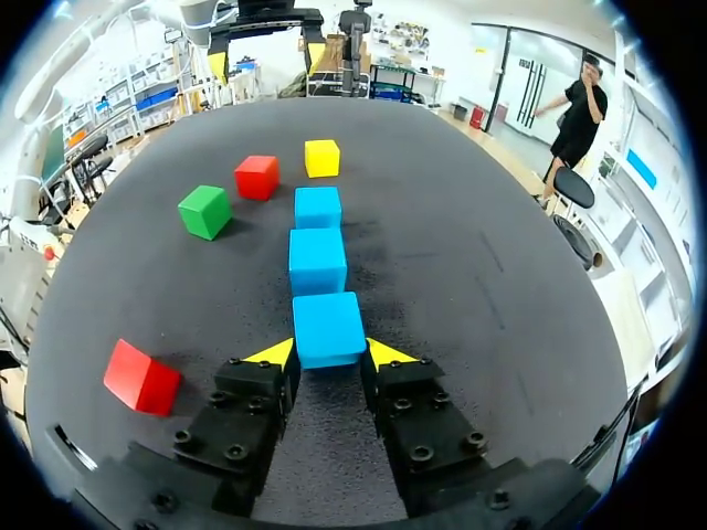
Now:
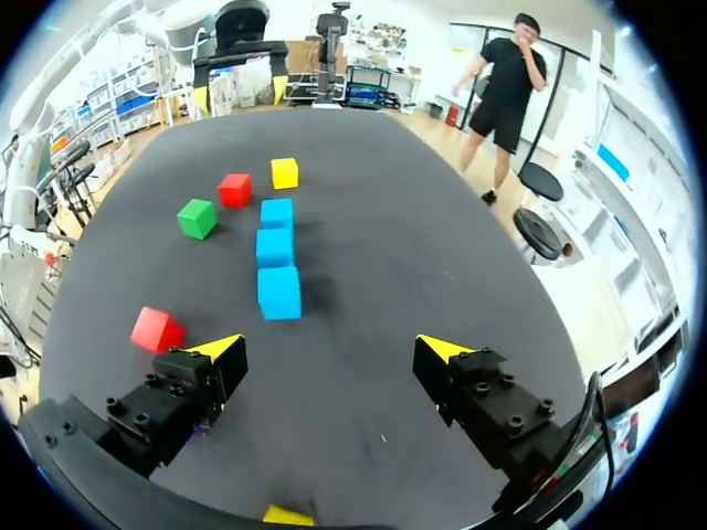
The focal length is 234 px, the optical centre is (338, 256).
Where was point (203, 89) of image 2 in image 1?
[221, 56]
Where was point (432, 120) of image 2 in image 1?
[457, 122]
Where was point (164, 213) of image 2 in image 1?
[169, 206]
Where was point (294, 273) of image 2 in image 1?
[352, 297]
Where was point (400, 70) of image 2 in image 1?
[423, 70]
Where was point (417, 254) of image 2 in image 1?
[491, 266]
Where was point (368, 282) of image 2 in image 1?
[442, 304]
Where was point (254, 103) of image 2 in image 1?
[277, 101]
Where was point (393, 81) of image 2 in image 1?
[417, 81]
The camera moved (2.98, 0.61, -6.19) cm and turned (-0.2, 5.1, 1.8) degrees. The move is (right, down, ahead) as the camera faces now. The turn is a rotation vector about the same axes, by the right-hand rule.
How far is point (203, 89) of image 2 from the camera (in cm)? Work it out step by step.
Same point in image 1: (221, 56)
Lens distortion: too large to triangulate
Estimated depth ≈ 20.0 cm
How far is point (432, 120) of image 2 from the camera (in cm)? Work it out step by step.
Same point in image 1: (457, 122)
Lens distortion: too large to triangulate
Estimated depth ≈ 349.9 cm
